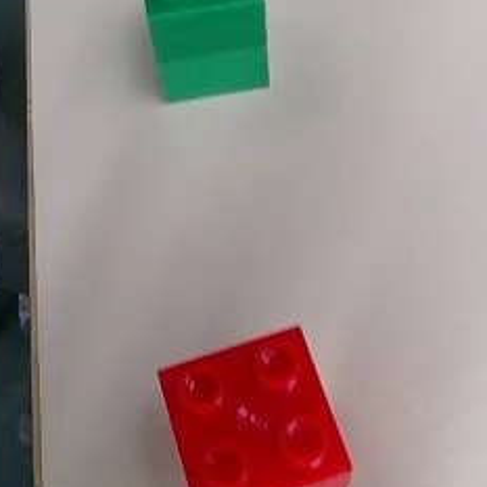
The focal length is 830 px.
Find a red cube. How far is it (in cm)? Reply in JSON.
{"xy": [262, 448], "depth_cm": 15.4}
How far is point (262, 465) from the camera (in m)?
0.153
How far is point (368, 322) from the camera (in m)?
0.204
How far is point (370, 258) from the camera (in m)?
0.213
